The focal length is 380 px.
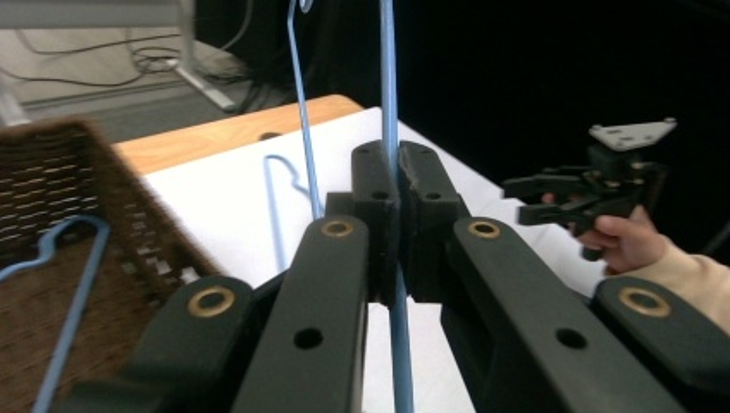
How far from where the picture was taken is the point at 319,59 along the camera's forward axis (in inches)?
62.26

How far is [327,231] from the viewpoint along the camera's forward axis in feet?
0.263

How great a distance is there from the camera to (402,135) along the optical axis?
0.704 metres

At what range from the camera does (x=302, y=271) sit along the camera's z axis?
2.60 inches

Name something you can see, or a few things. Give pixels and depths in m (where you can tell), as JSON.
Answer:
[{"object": "blue hanger", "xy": [388, 78]}, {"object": "brown wicker basket", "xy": [54, 172], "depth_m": 0.311}]

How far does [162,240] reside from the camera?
0.275 meters

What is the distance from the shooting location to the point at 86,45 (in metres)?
1.863

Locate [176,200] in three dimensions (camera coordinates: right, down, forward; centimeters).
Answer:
(-21.6, -0.7, 42.6)

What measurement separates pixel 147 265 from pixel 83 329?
66mm

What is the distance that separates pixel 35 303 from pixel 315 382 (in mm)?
364

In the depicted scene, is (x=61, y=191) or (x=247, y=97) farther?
(x=247, y=97)

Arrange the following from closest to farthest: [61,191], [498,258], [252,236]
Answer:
[498,258] < [61,191] < [252,236]

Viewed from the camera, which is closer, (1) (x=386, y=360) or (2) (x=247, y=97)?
(1) (x=386, y=360)

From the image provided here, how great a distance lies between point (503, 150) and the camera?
4.097ft

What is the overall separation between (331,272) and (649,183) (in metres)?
0.450

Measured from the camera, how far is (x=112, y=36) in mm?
2002

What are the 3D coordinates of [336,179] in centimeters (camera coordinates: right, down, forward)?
(-4.1, -3.9, 54.5)

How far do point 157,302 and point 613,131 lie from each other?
48.8 cm
